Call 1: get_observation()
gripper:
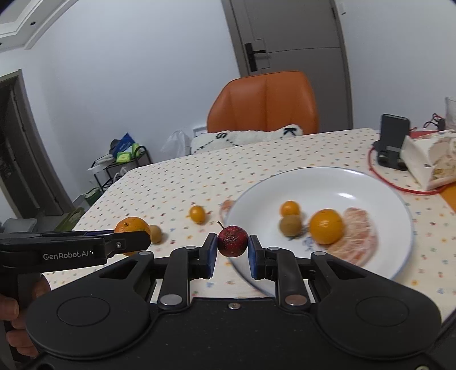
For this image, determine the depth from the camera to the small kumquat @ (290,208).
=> 24.6 centimetres
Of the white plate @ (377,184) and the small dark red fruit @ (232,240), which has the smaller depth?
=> The small dark red fruit
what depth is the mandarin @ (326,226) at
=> 19.4 centimetres
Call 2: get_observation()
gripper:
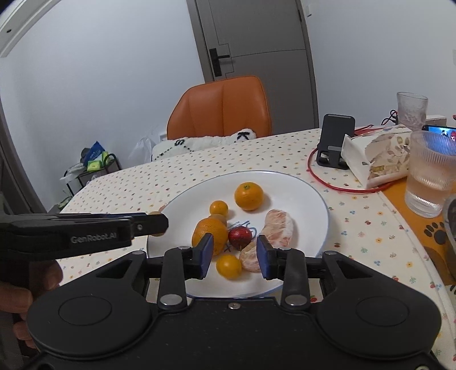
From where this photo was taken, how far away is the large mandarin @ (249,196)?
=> 27.3 centimetres
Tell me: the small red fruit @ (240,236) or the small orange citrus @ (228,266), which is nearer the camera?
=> The small orange citrus
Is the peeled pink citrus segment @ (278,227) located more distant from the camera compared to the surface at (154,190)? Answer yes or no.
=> No
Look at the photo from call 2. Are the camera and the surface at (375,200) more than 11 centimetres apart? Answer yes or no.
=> Yes
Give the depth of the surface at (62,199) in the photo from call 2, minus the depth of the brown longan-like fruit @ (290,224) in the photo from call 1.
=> 181.0 centimetres
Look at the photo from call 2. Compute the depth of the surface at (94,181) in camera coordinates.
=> 56.0 centimetres
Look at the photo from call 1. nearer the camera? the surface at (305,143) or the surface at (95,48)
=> The surface at (305,143)
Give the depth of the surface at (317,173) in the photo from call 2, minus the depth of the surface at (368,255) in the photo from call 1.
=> 17.8 centimetres
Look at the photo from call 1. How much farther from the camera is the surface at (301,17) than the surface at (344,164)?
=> 83.5 centimetres
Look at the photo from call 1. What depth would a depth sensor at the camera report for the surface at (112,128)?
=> 181.6 centimetres
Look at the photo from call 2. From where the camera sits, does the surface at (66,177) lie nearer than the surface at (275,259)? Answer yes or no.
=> No
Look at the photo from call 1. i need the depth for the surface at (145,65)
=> 148.5 centimetres
